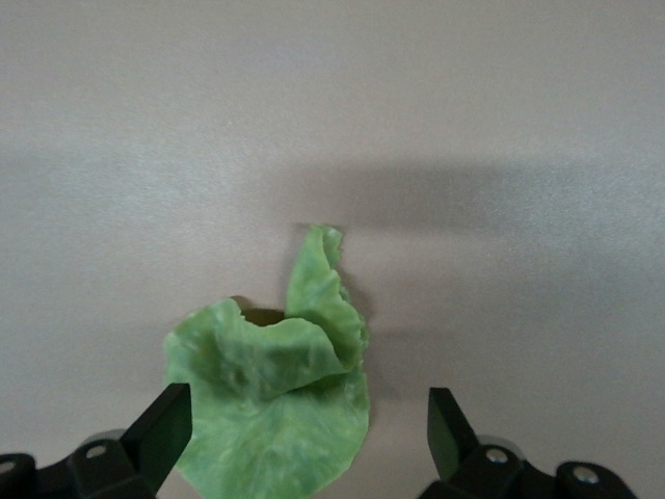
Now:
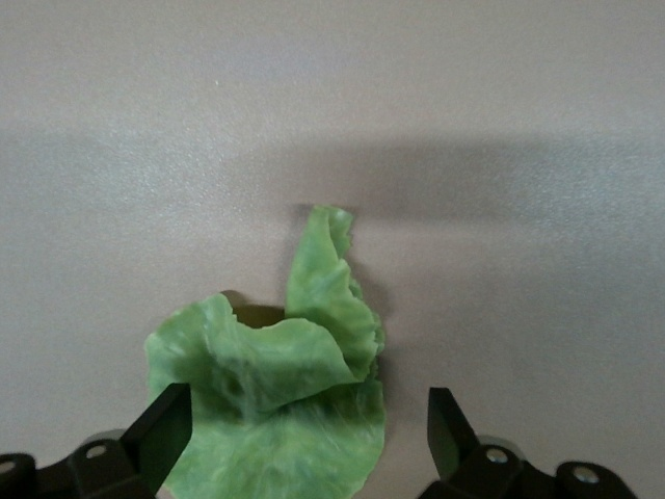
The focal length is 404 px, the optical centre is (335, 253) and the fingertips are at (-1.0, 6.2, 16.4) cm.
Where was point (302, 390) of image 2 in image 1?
[300, 380]
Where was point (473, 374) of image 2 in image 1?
[444, 368]
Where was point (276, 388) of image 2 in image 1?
[278, 378]
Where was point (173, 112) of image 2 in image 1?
[192, 146]
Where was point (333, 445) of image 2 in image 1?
[324, 429]
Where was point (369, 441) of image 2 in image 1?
[355, 424]
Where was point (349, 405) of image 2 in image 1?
[338, 393]
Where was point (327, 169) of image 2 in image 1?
[322, 194]
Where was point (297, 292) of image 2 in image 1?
[295, 297]
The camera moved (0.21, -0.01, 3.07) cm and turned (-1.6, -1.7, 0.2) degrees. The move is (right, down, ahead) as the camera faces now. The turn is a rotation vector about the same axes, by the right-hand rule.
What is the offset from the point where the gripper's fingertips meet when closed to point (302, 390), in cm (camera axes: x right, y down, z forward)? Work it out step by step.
In image 1: (300, 380)
Lens distortion: small
With the camera's turn undone = (300, 380) rotated by (1.6, 1.7, -0.2) degrees = (313, 368)
Shift in y = 368 - 390 = -22 px
Pixels from centre = 368 - 253 = 115 px
Depth = (focal length * move down - pixels from centre * move ahead) / shift = (404 * (-0.01) - 115 * 3.07) / (-22) = (-4.04 - 353.05) / (-22) = -357.09 / (-22) = 16.2 cm
Right of the camera = (x - centre x) * depth / focal length = (302 - 335) * 16.2 / 404 = -1.3 cm
Down from the camera = (y - centre y) * depth / focal length = (390 - 253) * 16.2 / 404 = 5.5 cm
From the fingertips = (right, down, depth) - fingertips = (-1.3, 5.5, 16.2) - (-1.0, 6.2, 16.4) = (-0.3, -0.7, -0.2) cm
Between the fingers? yes
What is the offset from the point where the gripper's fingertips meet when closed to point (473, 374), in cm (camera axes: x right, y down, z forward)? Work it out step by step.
In image 1: (444, 368)
Lens distortion: small
With the camera's turn undone = (444, 368) rotated by (1.6, 1.7, -0.2) degrees = (456, 356)
Shift in y = 356 - 374 = -18 px
Pixels from centre = 356 - 253 = 103 px
Depth = (focal length * move down - pixels from centre * move ahead) / shift = (404 * (-0.01) - 103 * 3.07) / (-18) = (-4.04 - 316.21) / (-18) = -320.25 / (-18) = 17.8 cm
Right of the camera = (x - centre x) * depth / focal length = (473 - 335) * 17.8 / 404 = 6.1 cm
Down from the camera = (y - centre y) * depth / focal length = (374 - 253) * 17.8 / 404 = 5.3 cm
From the fingertips = (right, down, depth) - fingertips = (6.1, 5.3, 17.8) - (-1.0, 6.2, 16.4) = (7.1, -0.9, 1.4) cm
Between the fingers? no
